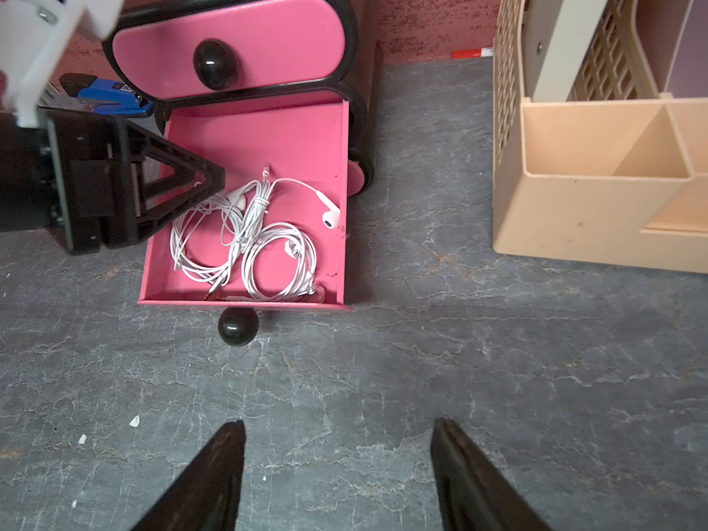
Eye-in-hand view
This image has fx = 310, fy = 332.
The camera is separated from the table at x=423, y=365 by 24.6cm.
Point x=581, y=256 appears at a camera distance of 25.7cm.
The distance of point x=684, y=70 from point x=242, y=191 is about 31.2cm.
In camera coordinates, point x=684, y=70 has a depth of 20.4cm.
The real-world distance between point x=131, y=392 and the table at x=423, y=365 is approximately 25.6cm.
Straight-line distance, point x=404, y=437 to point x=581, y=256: 18.9cm.
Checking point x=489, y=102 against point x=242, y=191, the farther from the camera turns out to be point x=489, y=102.
